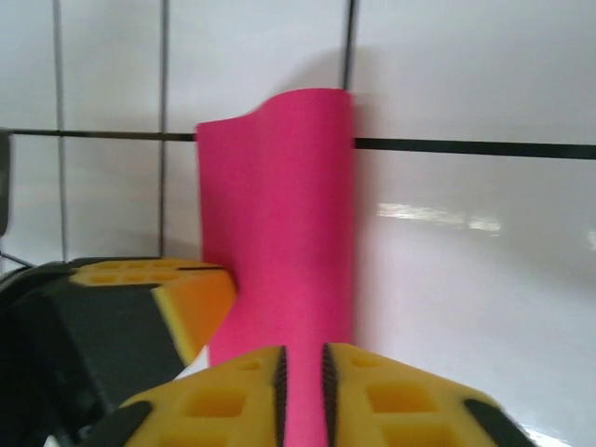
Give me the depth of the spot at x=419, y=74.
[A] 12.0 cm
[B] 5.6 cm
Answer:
A
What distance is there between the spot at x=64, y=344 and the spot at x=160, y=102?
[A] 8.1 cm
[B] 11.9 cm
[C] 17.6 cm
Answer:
B
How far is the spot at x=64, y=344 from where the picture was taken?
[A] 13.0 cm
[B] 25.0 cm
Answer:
A
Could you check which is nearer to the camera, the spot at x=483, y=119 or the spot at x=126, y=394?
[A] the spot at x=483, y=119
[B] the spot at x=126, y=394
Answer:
A
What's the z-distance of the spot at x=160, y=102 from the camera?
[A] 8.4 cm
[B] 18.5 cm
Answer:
B
